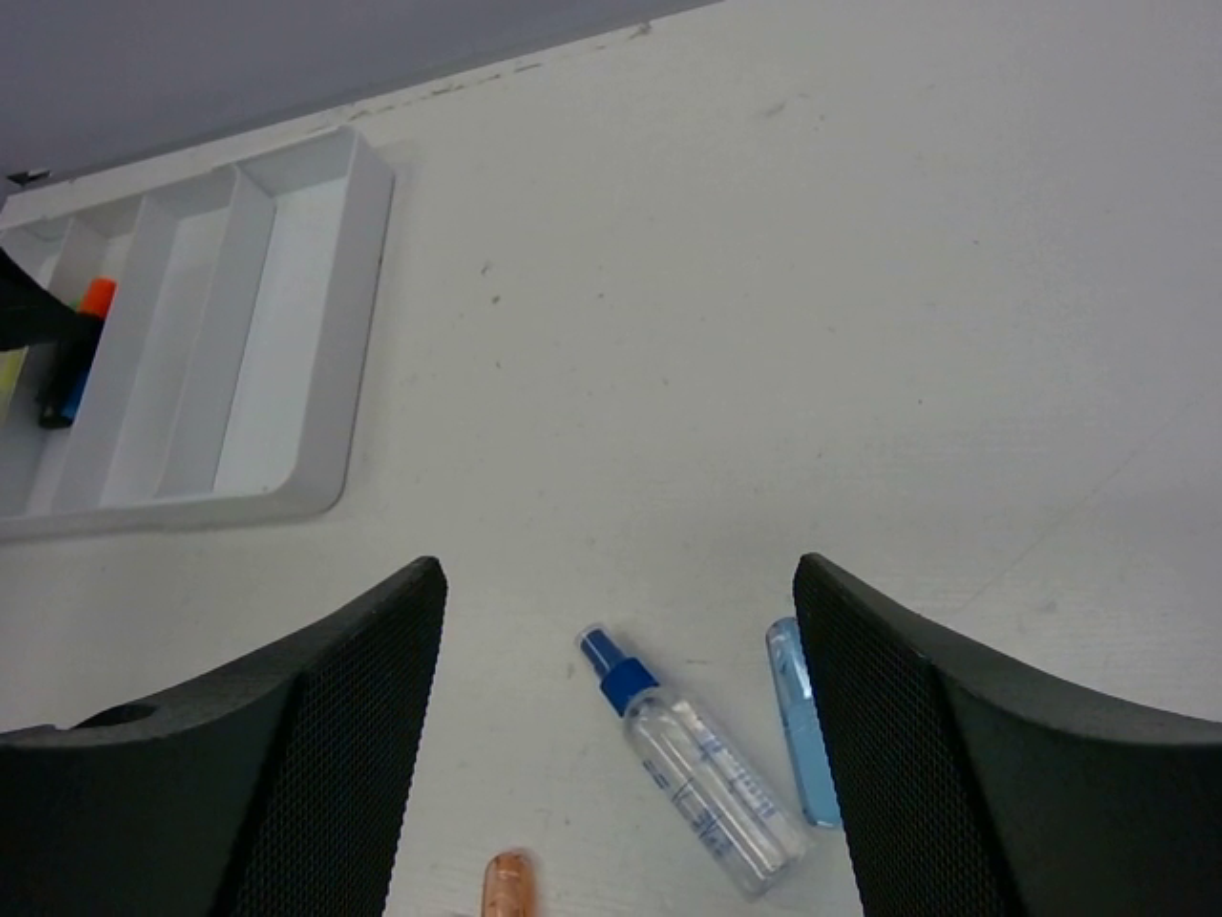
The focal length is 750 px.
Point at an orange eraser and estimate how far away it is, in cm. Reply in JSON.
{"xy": [505, 885], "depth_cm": 33.2}
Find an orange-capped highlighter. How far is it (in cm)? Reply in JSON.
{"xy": [96, 295], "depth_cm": 57.1}
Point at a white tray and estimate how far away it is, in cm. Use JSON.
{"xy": [354, 335], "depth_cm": 48.0}
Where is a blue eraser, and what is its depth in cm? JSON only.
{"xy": [802, 726], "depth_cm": 31.2}
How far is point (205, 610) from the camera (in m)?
0.459
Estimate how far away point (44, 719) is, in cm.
47.4
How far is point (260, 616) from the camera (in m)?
0.443
